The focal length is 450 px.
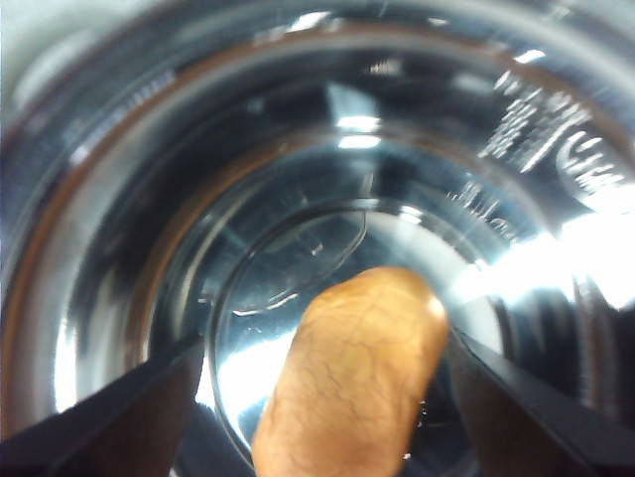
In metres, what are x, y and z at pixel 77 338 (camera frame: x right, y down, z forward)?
(-0.092, 0.037, 0.168)

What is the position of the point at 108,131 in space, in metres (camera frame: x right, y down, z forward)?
(-0.073, -0.036, 0.152)

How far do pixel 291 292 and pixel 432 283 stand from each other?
6.6 cm

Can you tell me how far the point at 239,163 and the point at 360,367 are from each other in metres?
0.104

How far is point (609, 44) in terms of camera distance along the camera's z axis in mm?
116

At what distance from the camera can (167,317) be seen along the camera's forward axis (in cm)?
20.2

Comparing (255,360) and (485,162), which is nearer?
(485,162)

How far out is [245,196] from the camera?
0.674 feet

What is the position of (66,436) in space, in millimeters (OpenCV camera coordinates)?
(-43, 33, 74)

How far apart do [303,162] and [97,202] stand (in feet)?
0.277

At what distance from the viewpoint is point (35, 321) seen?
0.493 ft

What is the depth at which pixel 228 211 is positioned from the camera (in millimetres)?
208

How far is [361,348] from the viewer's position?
0.137m

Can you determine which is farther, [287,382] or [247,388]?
[247,388]

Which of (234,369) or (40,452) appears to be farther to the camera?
(234,369)

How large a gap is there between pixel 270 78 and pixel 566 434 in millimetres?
139

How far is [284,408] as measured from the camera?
138 mm

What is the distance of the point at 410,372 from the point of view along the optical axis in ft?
0.448

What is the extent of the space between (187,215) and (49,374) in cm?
7.8

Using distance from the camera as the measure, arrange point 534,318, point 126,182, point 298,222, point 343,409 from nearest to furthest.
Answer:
point 343,409 < point 126,182 < point 534,318 < point 298,222

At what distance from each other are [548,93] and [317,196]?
10.4cm

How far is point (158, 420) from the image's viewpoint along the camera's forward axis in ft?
0.317

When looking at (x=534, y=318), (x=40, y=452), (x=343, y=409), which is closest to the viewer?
(x=40, y=452)
